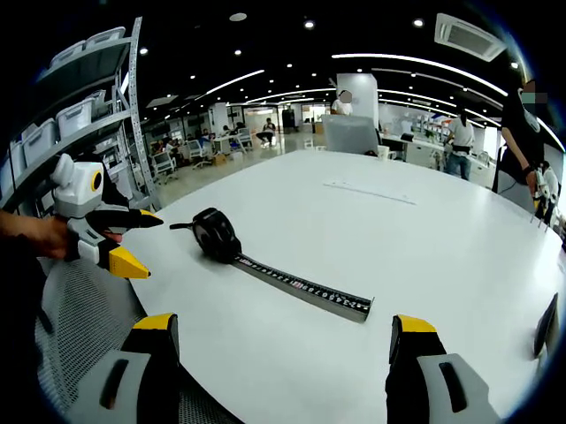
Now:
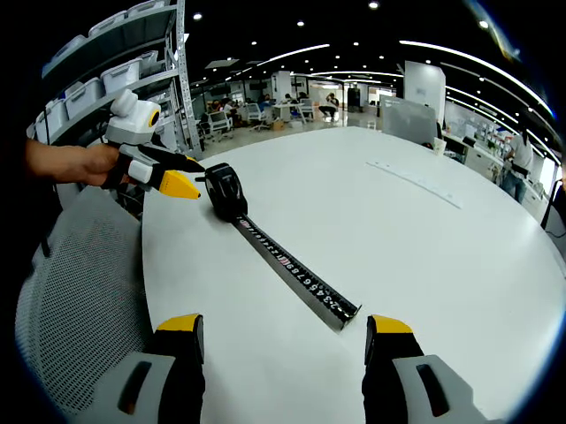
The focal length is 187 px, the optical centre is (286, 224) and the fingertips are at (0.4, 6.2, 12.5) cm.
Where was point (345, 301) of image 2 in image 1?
[360, 299]
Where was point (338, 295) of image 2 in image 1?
[353, 296]
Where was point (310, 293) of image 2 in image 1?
[331, 302]
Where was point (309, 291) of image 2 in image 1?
[330, 301]
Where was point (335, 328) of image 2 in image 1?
[358, 320]
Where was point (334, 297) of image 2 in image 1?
[350, 299]
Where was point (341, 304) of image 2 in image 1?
[358, 302]
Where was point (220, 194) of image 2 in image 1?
[216, 239]
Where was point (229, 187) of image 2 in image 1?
[225, 231]
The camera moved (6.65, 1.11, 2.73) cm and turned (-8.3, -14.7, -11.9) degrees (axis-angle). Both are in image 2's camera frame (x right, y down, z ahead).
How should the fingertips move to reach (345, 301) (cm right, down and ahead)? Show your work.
Same point in image 1: (360, 299)
Lens distortion: large, but it has little effect on this depth
Corrected for the turn = (360, 299) rotated by (8.3, 14.7, 11.9) degrees = (400, 296)
Disparity in x = 400 - 345 = 55 px
Pixels from centre = 400 - 286 = 114 px
Depth = (focal length * move right - pixels from centre * move ahead) / disparity = (187 * 6.65 - 114 * 2.73) / 55 = (1243.55 - 311.22) / 55 = 932.33 / 55 = 17.0 cm
Right of the camera ~ 5.9 cm
Down from the camera ~ 7.7 cm
Offset = (right, down, depth) - fingertips = (5.9, 7.7, 17.0) - (0.4, 6.2, 12.5) = (5.5, 1.5, 4.5) cm
Would closing now pinch that exact spot? no
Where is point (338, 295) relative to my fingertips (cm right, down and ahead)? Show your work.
Same point in image 1: (353, 296)
Lens distortion: small
Corrected for the turn = (353, 296) rotated by (8.3, 14.7, 11.9) degrees = (392, 291)
Disparity in x = 392 - 338 = 54 px
Pixels from centre = 392 - 286 = 106 px
Depth = (focal length * move right - pixels from centre * move ahead) / disparity = (187 * 6.65 - 106 * 2.73) / 54 = (1243.55 - 289.38) / 54 = 954.17 / 54 = 17.7 cm
Right of the camera ~ 5.3 cm
Down from the camera ~ 7.3 cm
Offset = (right, down, depth) - fingertips = (5.3, 7.3, 17.7) - (0.4, 6.2, 12.5) = (4.9, 1.1, 5.2) cm
Would closing now pinch that exact spot? no
